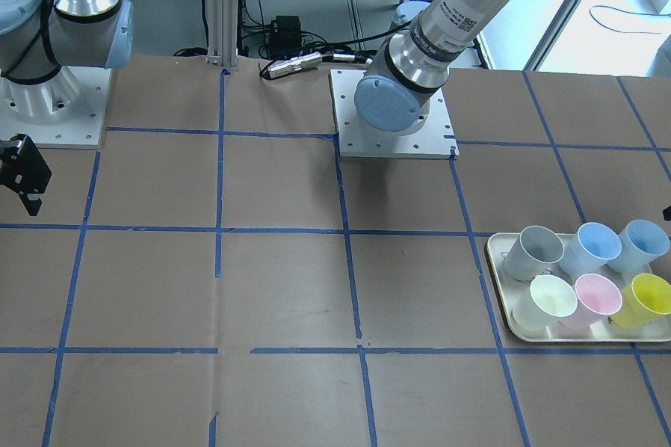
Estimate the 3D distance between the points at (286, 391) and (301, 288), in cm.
18.6
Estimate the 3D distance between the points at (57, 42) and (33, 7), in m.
0.062
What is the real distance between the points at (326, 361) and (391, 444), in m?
0.159
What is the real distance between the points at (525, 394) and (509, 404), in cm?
3.2
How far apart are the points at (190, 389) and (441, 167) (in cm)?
67.9
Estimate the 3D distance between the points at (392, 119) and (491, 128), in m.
0.370
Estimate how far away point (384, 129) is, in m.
0.935
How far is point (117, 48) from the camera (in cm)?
92.6
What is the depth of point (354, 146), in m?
1.082
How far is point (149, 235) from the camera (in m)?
0.954
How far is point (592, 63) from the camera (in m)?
2.563
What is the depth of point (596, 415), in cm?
83.0
